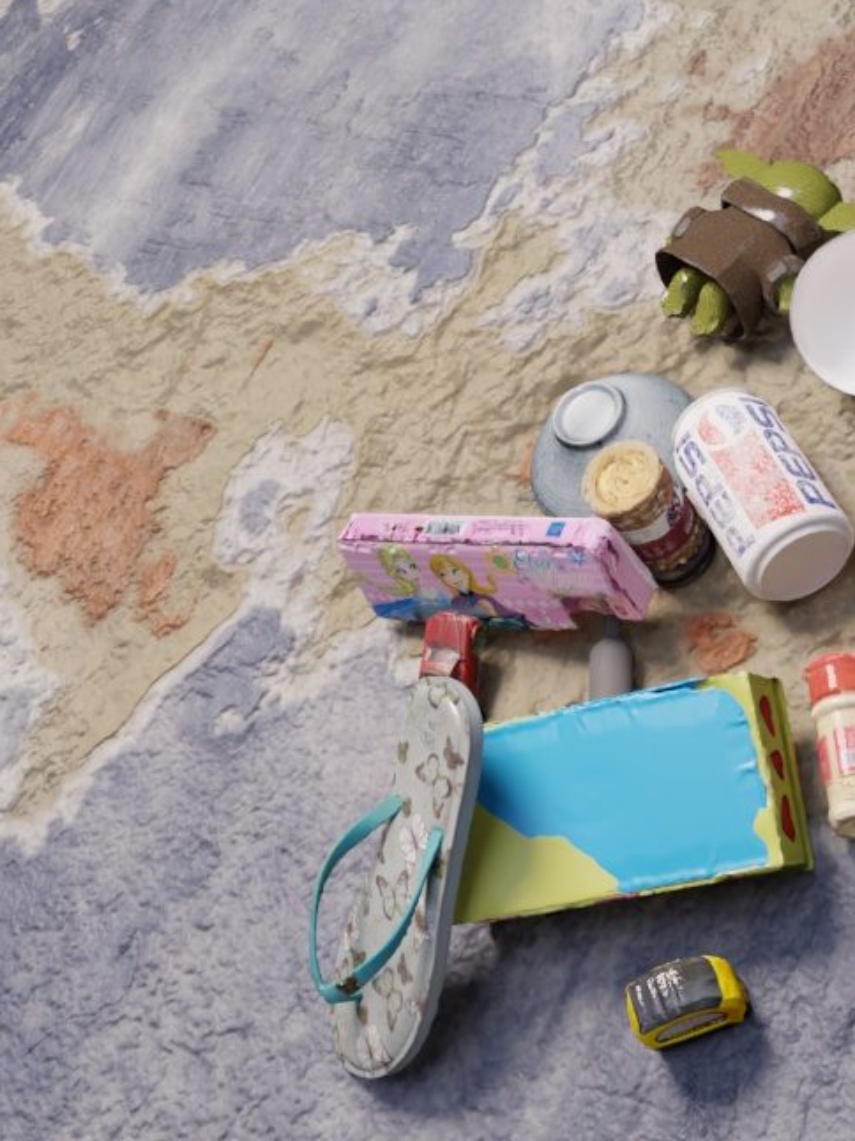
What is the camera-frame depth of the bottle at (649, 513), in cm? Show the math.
Edge pixels: (596, 452), (704, 569)
Real span parallel to the image plane ≈ 10.5 cm
Apparent span = √((704 - 596)² + (569 - 452)²) = 159 px
Focal length ≈ 1620 px
Distance from the camera = focal length · real span / apparent span = 1620 · 10.5 / 159 = 107.0 cm
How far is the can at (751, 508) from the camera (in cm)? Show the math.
Edge pixels: (695, 400), (821, 589)
Real span parallel to the image plane ≈ 14.9 cm
Apparent span = √((821 - 695)² + (589 - 400)²) = 227 px
Distance from the camera = focal length · real span / apparent span = 1620 · 14.9 / 227 = 106.3 cm
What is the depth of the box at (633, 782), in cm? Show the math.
Edge pixels: (469, 827), (798, 769)
Real span parallel to the image plane ≈ 20.1 cm
Apparent span = √((798 - 469)² + (827 - 769)²) = 334 px
Distance from the camera = focal length · real span / apparent span = 1620 · 20.1 / 334 = 97.5 cm
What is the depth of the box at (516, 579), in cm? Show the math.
Edge pixels: (347, 567), (650, 573)
Real span parallel to the image plane ≈ 20.4 cm
Apparent span = √((650 - 347)² + (573 - 567)²) = 303 px
Distance from the camera = focal length · real span / apparent span = 1620 · 20.4 / 303 = 109.1 cm
